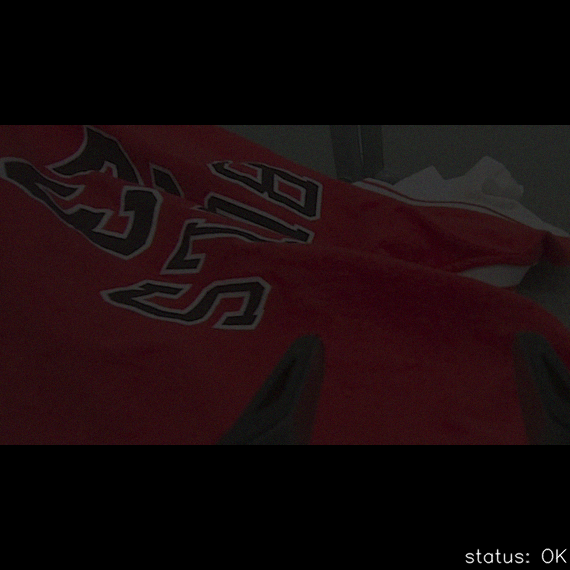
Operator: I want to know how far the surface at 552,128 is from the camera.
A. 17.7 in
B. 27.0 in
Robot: A.
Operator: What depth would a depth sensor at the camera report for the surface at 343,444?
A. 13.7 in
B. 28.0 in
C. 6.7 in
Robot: C.
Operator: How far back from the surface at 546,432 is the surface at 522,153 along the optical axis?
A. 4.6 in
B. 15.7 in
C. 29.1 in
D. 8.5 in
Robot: B.
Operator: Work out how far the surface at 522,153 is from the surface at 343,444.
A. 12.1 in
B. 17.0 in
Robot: B.
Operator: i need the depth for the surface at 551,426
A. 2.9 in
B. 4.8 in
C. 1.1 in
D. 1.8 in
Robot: A.
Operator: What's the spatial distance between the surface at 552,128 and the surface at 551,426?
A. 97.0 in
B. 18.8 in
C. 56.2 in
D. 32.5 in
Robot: B.
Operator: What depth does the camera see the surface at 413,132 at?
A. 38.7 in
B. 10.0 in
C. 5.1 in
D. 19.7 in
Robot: D.
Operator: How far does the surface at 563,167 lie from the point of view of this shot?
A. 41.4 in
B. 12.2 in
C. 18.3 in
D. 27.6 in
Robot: C.
